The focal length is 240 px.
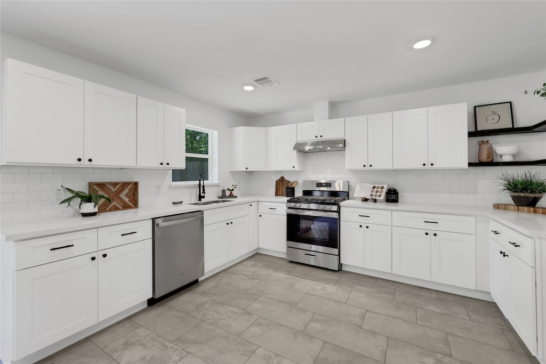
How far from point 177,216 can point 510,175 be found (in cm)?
407

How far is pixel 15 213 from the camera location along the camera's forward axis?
2.03 meters

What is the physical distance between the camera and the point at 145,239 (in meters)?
2.38

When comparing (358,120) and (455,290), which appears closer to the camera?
(455,290)

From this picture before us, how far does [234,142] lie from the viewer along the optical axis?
4438 mm

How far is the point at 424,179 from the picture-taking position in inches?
134

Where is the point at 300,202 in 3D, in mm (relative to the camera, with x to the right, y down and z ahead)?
(429, 318, 3609)

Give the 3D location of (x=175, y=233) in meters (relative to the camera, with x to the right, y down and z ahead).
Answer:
(-1.10, 0.58, 2.65)

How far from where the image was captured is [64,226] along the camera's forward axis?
5.97 ft

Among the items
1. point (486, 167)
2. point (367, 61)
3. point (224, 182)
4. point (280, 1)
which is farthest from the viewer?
point (224, 182)

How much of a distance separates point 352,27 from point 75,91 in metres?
2.50

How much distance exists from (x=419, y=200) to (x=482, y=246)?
99cm

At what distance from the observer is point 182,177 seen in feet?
12.1

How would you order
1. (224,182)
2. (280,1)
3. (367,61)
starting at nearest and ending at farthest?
(280,1)
(367,61)
(224,182)

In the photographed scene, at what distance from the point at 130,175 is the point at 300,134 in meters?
2.60

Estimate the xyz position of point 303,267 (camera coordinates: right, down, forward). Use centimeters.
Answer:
(46, 128, 354)

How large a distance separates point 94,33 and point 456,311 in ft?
14.0

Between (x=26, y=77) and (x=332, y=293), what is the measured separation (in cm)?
350

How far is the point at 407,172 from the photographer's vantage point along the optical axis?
11.5ft

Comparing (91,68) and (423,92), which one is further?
(423,92)

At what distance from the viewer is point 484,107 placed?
3045 mm

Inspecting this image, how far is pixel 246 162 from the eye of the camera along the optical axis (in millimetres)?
4352

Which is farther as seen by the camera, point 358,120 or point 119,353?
point 358,120
